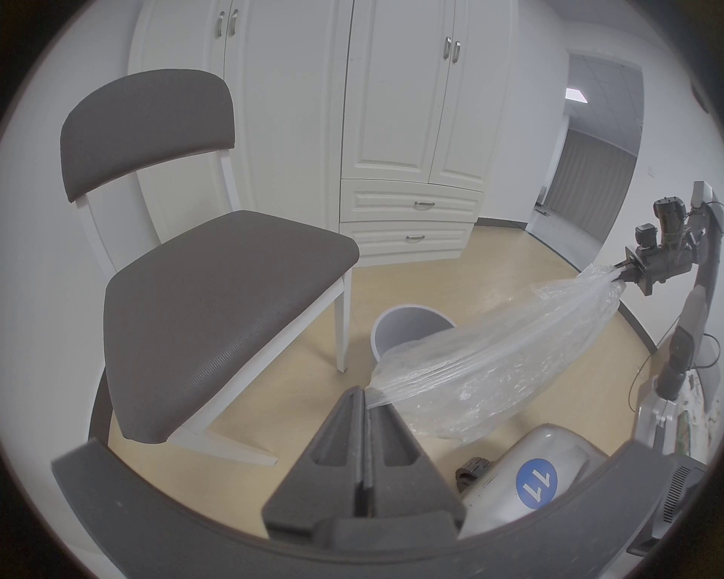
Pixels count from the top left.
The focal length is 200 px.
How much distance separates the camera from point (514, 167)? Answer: Roughly 1399 mm from the viewpoint.
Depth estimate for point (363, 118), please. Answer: About 552 mm from the camera.
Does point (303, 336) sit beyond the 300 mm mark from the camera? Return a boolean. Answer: true
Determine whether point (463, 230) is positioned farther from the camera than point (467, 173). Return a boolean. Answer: true
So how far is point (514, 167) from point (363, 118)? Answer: ~1808 mm
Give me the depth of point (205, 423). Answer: Roughly 156 mm.
